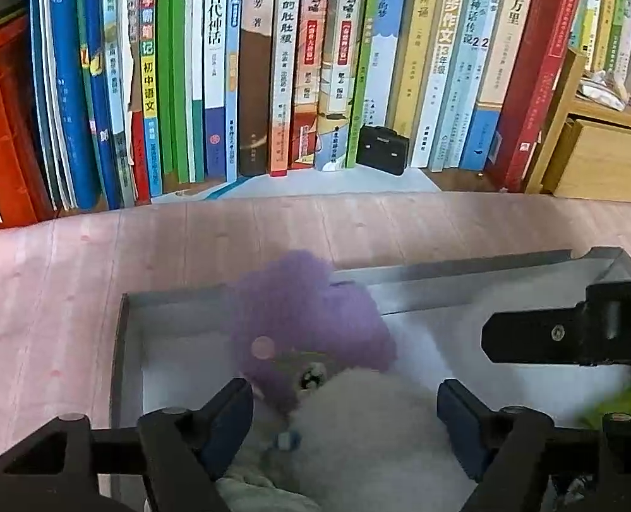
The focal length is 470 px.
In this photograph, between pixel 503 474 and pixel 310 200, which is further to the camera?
pixel 310 200

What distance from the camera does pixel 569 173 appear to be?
334mm

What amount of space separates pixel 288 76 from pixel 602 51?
287 mm

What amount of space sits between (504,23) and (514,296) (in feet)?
0.659

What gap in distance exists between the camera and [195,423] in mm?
100

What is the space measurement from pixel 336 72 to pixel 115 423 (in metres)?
0.258

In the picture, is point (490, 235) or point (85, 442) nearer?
point (85, 442)

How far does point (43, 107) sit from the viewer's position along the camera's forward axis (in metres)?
0.248

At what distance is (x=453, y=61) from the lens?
1.047ft

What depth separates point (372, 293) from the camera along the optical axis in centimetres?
23.5

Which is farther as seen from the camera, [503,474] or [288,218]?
[288,218]

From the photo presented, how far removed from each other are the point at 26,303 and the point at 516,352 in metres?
0.243

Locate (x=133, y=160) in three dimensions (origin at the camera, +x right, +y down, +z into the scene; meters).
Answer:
(-0.122, -0.064, 0.294)

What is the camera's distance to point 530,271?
0.252 m

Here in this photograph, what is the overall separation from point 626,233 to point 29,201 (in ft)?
1.468

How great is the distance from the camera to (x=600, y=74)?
0.330m

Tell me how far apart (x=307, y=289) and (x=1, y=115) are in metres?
0.206

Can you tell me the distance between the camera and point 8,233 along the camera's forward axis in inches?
10.17

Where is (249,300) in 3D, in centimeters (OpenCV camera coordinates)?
(-2.6, 1.8, 18.7)

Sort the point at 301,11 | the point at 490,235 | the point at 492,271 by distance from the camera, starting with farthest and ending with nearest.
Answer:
the point at 490,235
the point at 301,11
the point at 492,271

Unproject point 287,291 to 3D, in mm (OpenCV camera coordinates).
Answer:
(-11, 14, 188)

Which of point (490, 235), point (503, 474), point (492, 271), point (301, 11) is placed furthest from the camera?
point (490, 235)

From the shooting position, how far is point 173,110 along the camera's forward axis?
0.956 ft
